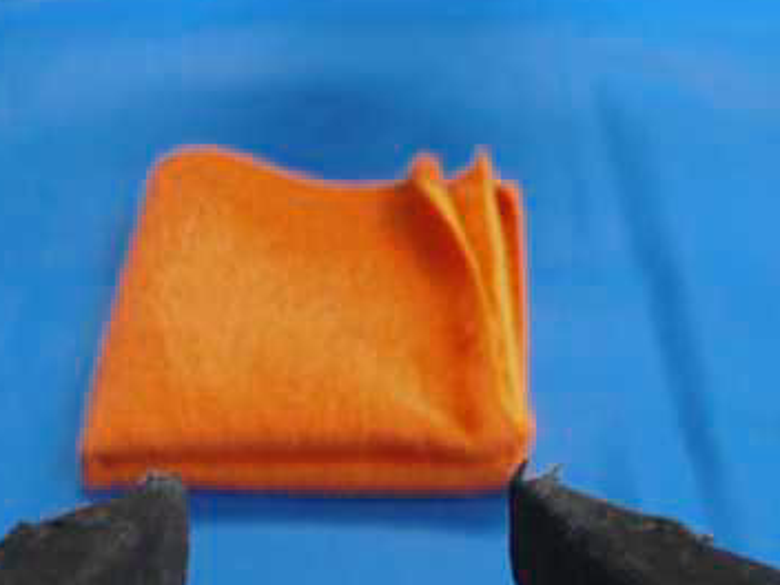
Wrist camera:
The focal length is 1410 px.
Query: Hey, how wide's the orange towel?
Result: 0.139 m
